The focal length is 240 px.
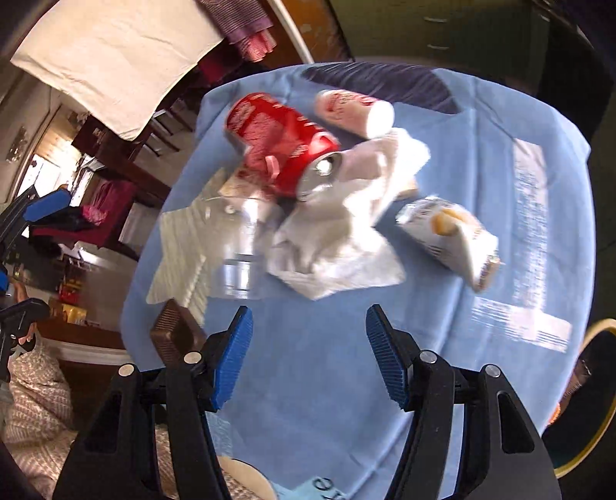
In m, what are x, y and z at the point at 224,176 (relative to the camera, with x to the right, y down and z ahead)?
(-0.112, -0.109, 0.306)

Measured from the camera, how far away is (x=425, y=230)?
15.8cm

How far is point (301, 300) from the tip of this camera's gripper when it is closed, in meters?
0.083

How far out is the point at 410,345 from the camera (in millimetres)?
81

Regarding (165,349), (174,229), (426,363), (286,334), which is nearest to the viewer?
(426,363)

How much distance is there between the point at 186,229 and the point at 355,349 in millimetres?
272

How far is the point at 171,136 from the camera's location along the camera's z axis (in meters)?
2.037

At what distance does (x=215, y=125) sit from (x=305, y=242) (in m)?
0.325

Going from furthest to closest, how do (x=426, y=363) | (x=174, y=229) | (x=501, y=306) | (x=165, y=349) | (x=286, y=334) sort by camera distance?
(x=174, y=229)
(x=165, y=349)
(x=286, y=334)
(x=501, y=306)
(x=426, y=363)

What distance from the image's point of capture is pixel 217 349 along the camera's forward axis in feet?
0.275

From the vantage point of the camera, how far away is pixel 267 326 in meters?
0.218

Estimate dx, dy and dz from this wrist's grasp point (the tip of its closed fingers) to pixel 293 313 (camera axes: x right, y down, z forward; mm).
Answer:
(-11, 17, 82)

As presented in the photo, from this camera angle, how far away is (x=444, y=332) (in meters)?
0.156

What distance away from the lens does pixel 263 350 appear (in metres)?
0.211

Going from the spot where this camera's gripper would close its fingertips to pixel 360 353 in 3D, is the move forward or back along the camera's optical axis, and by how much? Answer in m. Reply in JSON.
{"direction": "forward", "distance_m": 0.049}

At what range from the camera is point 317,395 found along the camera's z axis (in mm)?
180

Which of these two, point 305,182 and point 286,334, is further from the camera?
point 286,334

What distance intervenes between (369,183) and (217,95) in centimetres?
42.4

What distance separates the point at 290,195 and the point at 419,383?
0.555ft

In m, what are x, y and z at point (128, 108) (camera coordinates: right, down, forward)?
(-0.668, -0.552, 0.576)

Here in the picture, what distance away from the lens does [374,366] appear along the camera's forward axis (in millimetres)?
171

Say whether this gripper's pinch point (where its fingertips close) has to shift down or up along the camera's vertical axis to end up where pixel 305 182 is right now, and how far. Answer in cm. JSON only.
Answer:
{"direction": "up", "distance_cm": 9.5}

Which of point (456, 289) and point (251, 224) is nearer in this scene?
point (456, 289)

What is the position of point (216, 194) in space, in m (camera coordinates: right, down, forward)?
(-0.122, -0.082, 0.303)

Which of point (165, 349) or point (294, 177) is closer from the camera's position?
point (294, 177)

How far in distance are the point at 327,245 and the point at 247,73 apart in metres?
1.770

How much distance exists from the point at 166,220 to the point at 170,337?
0.190 meters
